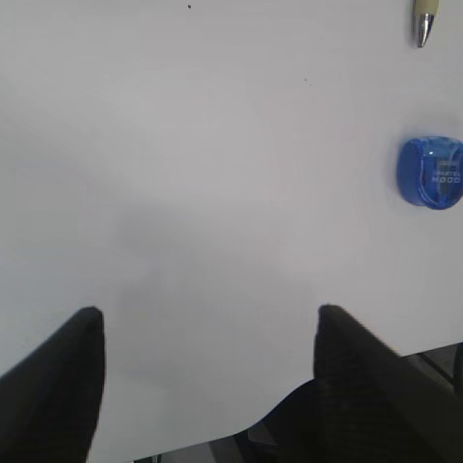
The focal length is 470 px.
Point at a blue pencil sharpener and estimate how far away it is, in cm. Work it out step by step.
Position in the image: (434, 171)
Endpoints: (427, 205), (440, 137)
Span in pixels = √((440 - 427)² + (205 - 137)²) = 69 px
True span ≈ 3.8 cm
Distance from the camera = focal length · true span / span in pixels = 470 · 3.8 / 69 = 25.9 cm
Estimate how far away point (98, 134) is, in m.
0.236
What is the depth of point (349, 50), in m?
0.255
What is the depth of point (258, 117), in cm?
25.1
